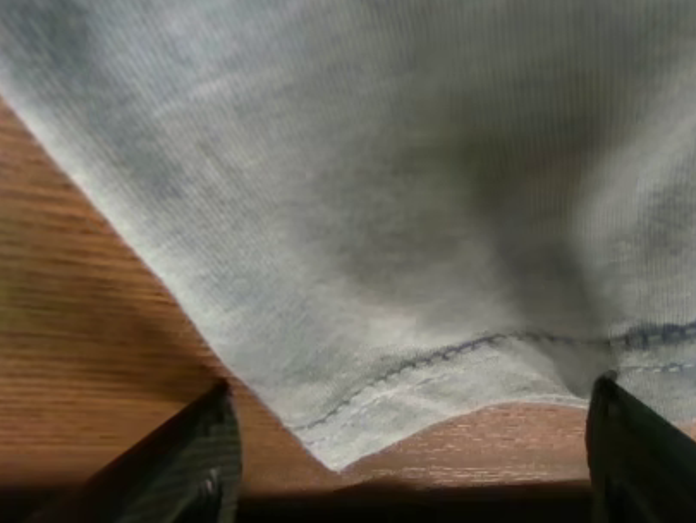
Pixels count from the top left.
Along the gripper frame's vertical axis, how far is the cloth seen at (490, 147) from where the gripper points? Up: 0.050 m.
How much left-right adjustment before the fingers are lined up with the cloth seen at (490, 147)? Right: 0.010 m.
